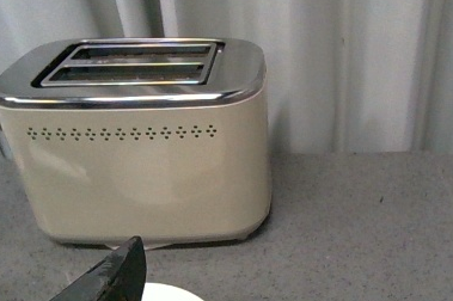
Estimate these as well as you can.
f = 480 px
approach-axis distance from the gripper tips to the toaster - 29 centimetres
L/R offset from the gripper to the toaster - left 15 centimetres
